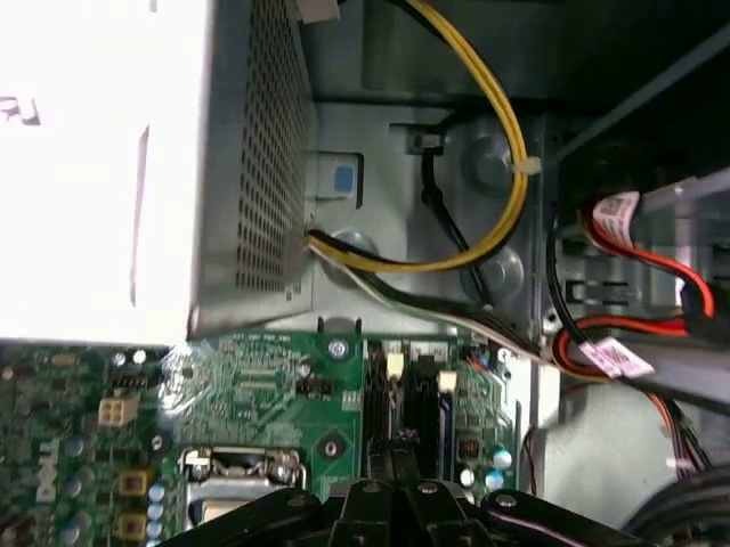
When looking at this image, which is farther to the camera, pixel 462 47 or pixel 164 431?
pixel 164 431

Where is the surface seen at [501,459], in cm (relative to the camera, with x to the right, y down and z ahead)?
(5.8, 7.6, 19.0)

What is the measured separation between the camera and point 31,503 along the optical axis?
0.192m

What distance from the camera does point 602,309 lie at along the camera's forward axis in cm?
20.5

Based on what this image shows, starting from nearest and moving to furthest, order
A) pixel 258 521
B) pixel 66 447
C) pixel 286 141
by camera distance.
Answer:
1. pixel 258 521
2. pixel 286 141
3. pixel 66 447

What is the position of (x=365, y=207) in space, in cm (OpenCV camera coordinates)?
(0.1, -3.4, 21.3)

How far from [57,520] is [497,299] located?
21.7 cm

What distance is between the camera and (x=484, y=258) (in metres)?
0.158

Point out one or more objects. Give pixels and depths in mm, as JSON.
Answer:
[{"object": "power supply", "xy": [103, 171], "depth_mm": 57}]

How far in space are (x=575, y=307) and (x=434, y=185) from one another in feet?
0.280

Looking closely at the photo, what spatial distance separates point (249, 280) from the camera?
8.6cm

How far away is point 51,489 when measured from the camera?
193 millimetres

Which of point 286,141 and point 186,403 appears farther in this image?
point 186,403

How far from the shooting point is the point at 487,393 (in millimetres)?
198

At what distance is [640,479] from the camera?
216 mm

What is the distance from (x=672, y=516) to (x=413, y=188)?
0.518 feet

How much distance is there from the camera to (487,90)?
13.1 cm

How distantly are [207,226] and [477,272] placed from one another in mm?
166
